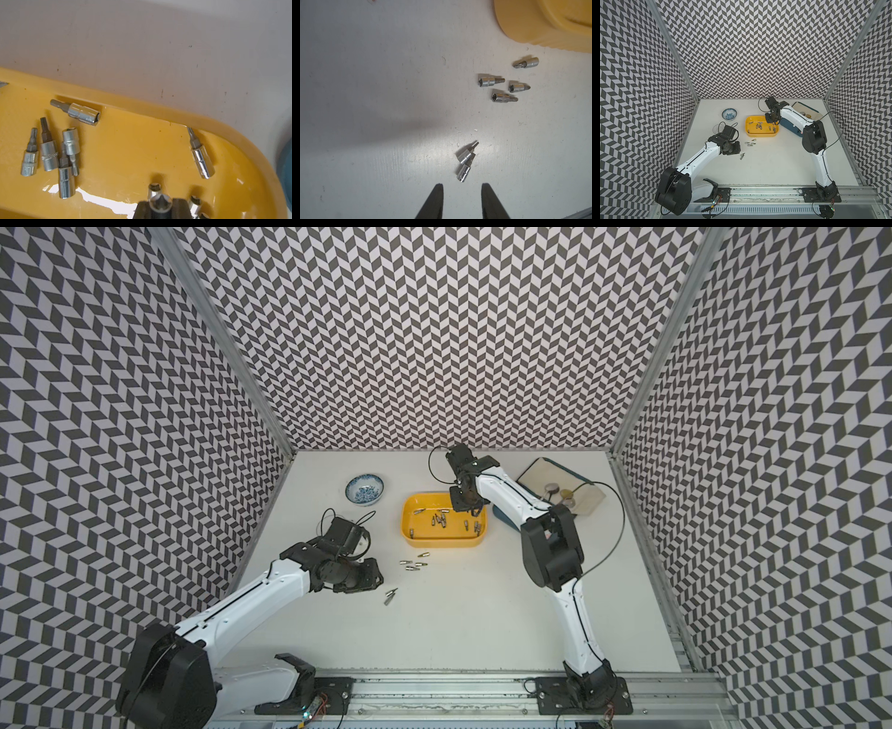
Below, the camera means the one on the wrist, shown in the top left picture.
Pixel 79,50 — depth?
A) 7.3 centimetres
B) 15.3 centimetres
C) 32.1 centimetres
B)
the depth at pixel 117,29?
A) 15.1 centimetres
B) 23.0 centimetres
A)
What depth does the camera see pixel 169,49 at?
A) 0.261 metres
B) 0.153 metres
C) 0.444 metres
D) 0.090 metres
B)
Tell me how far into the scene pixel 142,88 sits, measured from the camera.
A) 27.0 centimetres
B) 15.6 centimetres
B)
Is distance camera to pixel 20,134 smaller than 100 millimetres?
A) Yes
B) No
B)
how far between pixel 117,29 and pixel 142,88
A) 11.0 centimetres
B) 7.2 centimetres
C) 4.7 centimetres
C)
